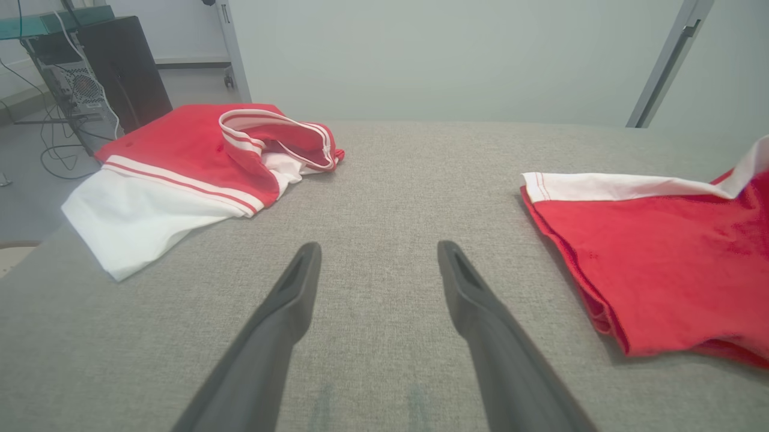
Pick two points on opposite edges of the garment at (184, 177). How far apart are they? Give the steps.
Actual size ≈ 20.6 cm
Edge pixels: (77, 232), (295, 121)
Size in the image = √((295 − 77)² + (232 − 121)²) = 245 px
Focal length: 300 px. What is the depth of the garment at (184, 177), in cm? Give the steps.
Distance = focal length × actual size ÷ size in the image = 300 × 20.6 ÷ 245 = 25.2 cm
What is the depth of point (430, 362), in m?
0.17
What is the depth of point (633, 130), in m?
0.41
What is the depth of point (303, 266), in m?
0.09
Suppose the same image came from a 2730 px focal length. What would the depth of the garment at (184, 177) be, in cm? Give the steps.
Distance = focal length × actual size ÷ size in the image = 2730 × 20.6 ÷ 245 = 229.5 cm
